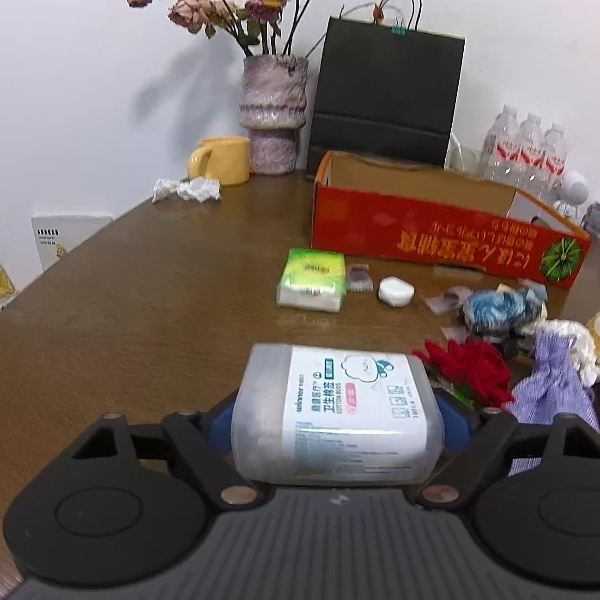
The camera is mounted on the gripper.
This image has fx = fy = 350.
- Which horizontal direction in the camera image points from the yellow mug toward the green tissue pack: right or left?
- Right
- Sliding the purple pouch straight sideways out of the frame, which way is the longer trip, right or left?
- Left
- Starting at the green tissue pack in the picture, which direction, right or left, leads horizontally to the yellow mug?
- Left
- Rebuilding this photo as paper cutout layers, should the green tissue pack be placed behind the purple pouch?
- Yes
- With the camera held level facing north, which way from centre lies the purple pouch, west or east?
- East
